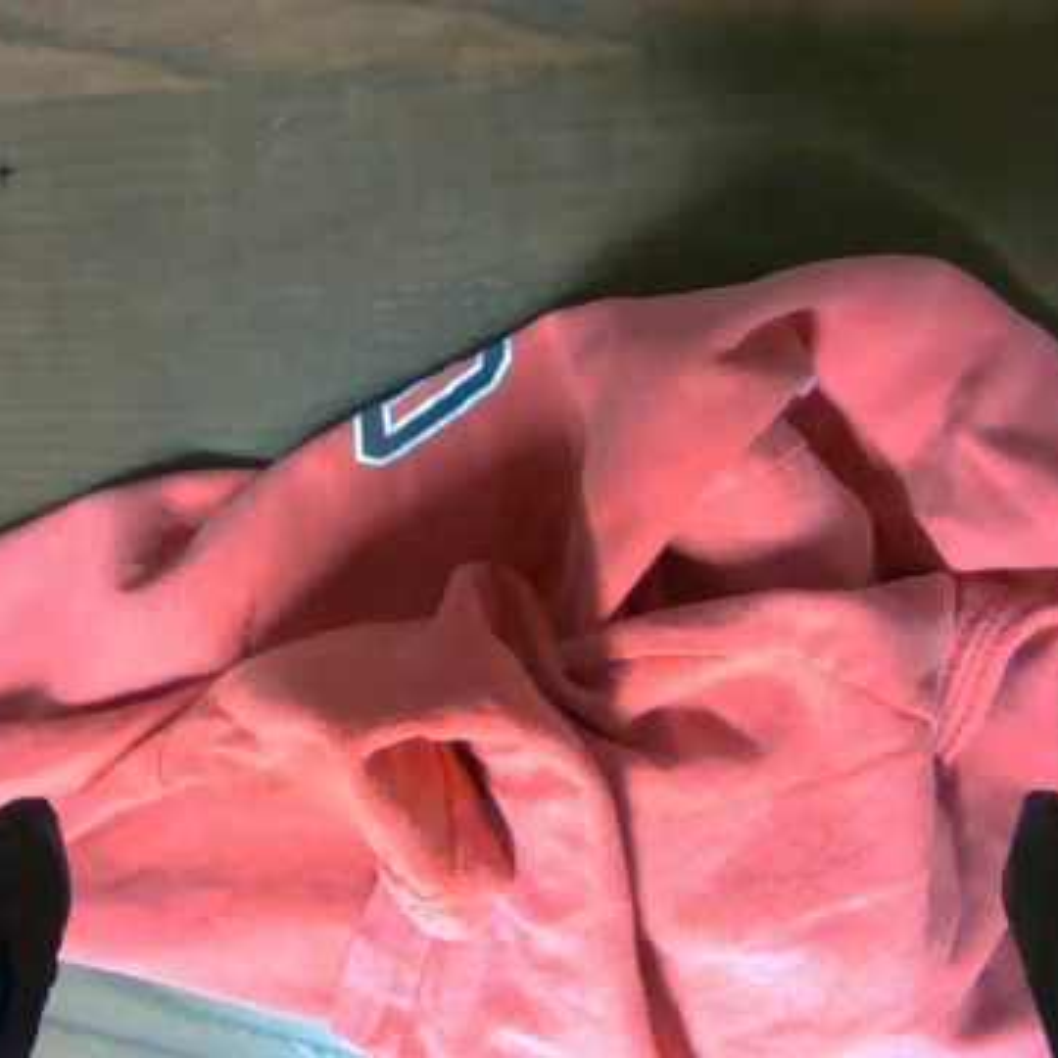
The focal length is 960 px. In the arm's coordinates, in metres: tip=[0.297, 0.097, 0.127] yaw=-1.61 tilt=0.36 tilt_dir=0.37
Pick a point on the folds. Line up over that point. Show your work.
Folds: pixel (715, 706)
Spot straight below the gripper: (600, 658)
Error right in the image ≈ 0.022 m
Error up in the image ≈ -0.009 m
Image right, in the arm's axes = (cos(yaw), sin(yaw)) = (cos(-1.61), sin(-1.61)) = (-0.039, -0.999)
Image up, in the arm's axes = (-sin(yaw), cos(yaw)) = (0.999, -0.039)
Move = error right × image right + error up × image up = 0.022 × (-0.039, -0.999) + (-0.009) × (0.999, -0.039) = (-0.010, -0.022) m
Goal = tip + move = (0.297, 0.097) + (-0.010, -0.022) = (0.287, 0.075) m
Length of the move = √((-0.010)² + (-0.022)²) = 0.024 m
Lined up before the move (within 0.02 m)? 0.024 ≥ 0.02, so no
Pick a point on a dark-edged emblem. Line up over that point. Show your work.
Dark-edged emblem: pixel (427, 407)
Spot straight below the gripper: (600, 658)
Error right in the image ≈ -0.044 m
Error up in the image ≈ 0.049 m
Image right, in the arm's axes = (cos(yaw), sin(yaw)) = (cos(-1.61), sin(-1.61)) = (-0.039, -0.999)
Image up, in the arm's axes = (-sin(yaw), cos(yaw)) = (0.999, -0.039)
Move = error right × image right + error up × image up = -0.044 × (-0.039, -0.999) + 0.049 × (0.999, -0.039) = (0.051, 0.042) m
Goal = tip + move = (0.297, 0.097) + (0.051, 0.042) = (0.348, 0.139) m
Length of the move = √(0.051² + 0.042²) = 0.066 m
Lined up before the move (within 0.02 m)? 0.066 ≥ 0.02, so no
